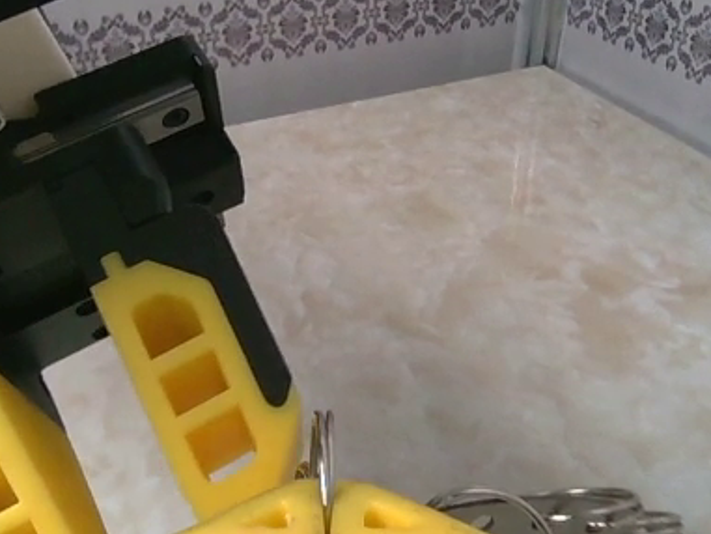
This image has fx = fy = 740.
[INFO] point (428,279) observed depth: 51.6 cm.
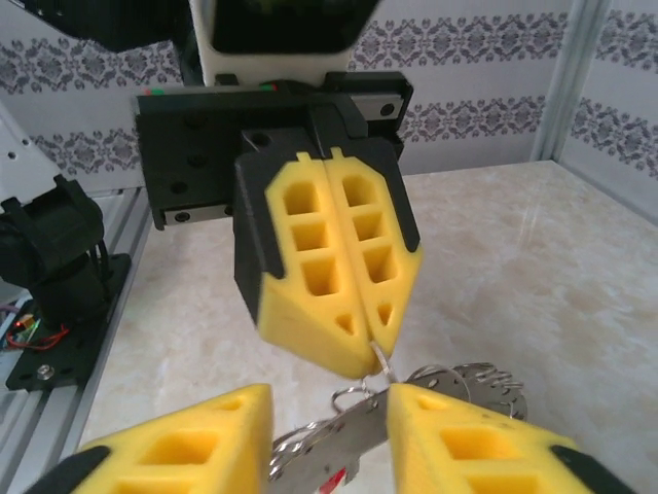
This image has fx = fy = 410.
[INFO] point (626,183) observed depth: 64.4 cm.
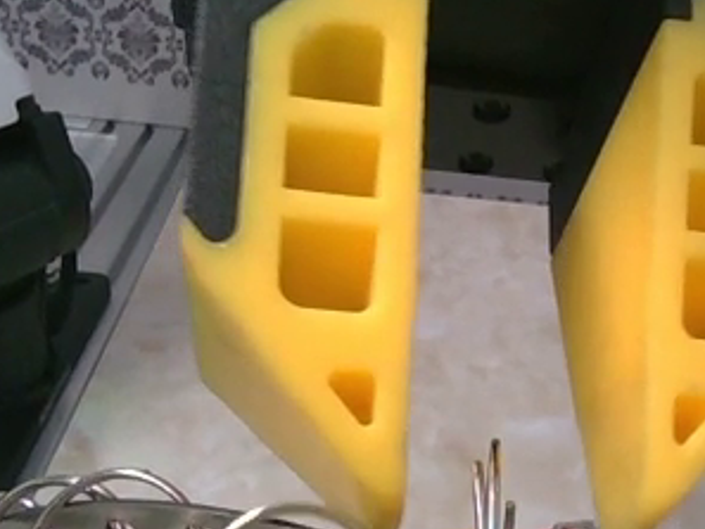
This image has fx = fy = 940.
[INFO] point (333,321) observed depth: 10.4 cm.
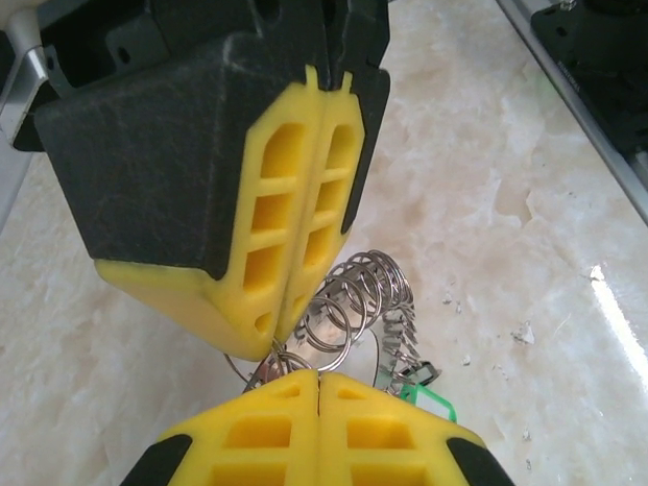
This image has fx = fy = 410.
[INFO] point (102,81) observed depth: 7.4 cm.
